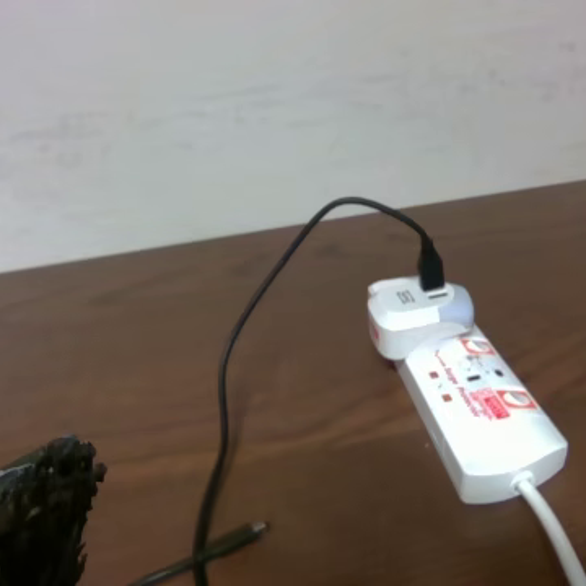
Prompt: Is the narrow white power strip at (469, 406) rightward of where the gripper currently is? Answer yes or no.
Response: Yes

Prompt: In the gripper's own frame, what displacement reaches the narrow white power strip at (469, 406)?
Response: Right 7.2 centimetres; down 11.7 centimetres; forward 17.9 centimetres

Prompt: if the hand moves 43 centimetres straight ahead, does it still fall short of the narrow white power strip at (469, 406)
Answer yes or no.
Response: No

